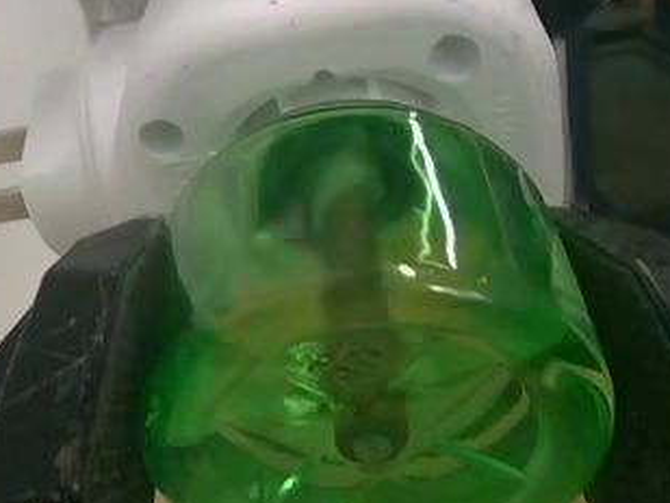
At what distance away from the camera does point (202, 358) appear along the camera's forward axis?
0.247 ft

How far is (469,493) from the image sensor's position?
0.085 metres

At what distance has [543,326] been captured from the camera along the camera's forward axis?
0.241ft

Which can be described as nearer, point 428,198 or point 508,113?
point 428,198

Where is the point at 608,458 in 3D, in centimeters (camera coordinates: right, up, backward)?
(2.5, -1.9, -8.2)

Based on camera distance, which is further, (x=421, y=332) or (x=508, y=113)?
(x=508, y=113)

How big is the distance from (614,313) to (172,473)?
43mm

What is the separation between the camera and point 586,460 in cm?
8.0

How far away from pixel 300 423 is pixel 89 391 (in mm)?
22

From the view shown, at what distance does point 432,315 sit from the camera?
7.2cm

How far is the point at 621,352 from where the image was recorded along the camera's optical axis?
0.079m

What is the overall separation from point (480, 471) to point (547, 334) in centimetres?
1.7

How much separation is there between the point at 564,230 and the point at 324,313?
0.094 ft

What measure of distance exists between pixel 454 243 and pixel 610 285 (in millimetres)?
16

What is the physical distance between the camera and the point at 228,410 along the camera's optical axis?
77mm

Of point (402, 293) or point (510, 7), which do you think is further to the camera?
point (510, 7)

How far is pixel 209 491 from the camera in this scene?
3.23 inches

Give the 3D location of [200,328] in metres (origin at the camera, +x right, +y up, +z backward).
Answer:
(-0.012, -0.007, -0.076)

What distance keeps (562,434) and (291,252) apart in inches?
1.14

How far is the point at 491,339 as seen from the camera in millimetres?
73

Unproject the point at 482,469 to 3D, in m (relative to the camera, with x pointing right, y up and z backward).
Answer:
(0.014, -0.020, -0.083)
